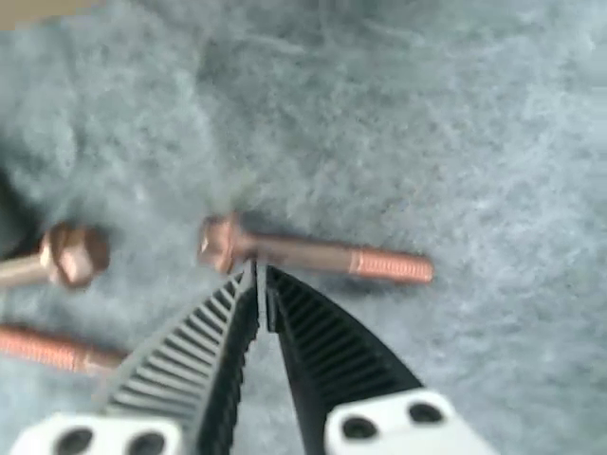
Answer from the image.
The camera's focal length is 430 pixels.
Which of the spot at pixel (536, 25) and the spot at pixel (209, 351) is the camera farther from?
the spot at pixel (536, 25)
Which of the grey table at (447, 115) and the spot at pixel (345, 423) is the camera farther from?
the grey table at (447, 115)
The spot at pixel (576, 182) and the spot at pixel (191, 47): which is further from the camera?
the spot at pixel (576, 182)
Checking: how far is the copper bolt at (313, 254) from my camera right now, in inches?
roughly 5.3 inches
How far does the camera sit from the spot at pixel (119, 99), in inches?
roughly 4.8 inches
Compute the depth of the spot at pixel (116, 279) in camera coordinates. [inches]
roughly 5.5 inches
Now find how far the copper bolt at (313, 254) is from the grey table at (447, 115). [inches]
roughly 2.3 inches
